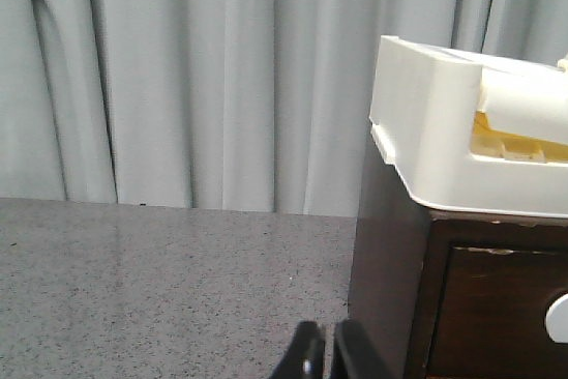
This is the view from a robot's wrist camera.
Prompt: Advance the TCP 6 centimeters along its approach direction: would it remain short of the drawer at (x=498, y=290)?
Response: yes

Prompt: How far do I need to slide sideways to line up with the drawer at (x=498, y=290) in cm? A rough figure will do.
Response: 9 to the right

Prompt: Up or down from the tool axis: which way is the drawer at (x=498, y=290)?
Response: down

